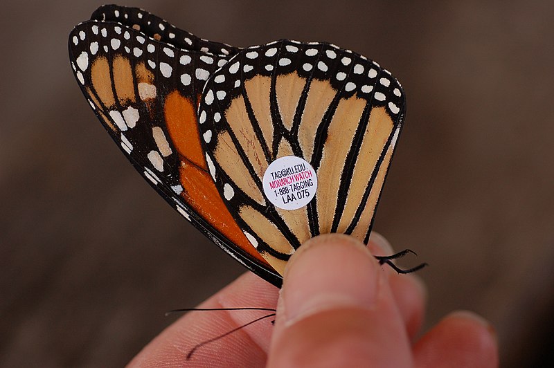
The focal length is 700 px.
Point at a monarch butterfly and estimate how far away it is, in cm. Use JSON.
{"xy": [243, 129], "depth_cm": 11.5}
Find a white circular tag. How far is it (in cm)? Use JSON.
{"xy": [290, 182], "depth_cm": 11.4}
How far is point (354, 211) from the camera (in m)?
0.115
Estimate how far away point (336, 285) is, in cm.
10.6
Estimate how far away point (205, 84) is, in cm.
11.5
